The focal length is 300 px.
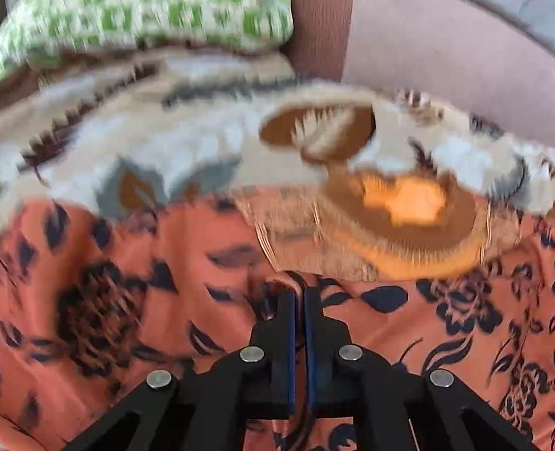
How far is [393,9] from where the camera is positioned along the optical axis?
34.9cm

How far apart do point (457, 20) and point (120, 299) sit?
1.965 ft

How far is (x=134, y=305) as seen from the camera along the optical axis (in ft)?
0.50

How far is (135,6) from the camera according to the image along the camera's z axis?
266 millimetres

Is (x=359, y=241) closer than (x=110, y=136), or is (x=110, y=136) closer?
(x=359, y=241)

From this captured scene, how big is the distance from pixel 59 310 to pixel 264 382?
0.13 m

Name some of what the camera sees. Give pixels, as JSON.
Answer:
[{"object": "orange floral garment", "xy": [487, 321]}]

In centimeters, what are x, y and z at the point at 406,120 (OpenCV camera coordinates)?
(16.7, -13.6, 34.1)

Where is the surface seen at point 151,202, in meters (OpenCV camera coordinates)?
(-0.093, -0.017, 0.205)

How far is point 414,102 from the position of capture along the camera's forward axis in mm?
390

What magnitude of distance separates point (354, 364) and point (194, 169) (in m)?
0.20

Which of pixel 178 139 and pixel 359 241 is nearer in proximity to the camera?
pixel 359 241

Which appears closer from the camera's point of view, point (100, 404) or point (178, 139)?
point (100, 404)

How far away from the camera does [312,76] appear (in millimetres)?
417

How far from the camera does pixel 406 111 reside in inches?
14.21

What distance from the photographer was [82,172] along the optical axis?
212 mm

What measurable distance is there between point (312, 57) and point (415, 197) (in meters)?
0.30

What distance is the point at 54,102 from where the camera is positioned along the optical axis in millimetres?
250
